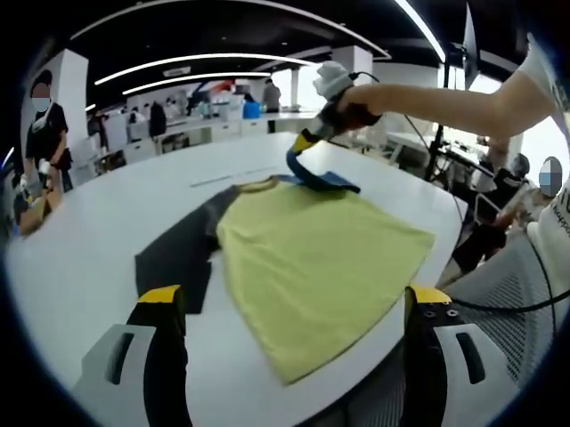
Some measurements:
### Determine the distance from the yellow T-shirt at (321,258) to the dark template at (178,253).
Looks like 23.2 cm.

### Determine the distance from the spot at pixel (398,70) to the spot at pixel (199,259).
Looks like 560.6 cm.

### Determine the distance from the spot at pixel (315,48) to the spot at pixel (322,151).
Looks like 520.4 cm.

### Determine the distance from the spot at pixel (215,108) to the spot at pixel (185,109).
Looks like 120.1 cm.

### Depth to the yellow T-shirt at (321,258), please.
27.7 cm from the camera.

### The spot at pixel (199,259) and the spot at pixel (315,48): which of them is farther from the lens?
The spot at pixel (315,48) lies farther out.

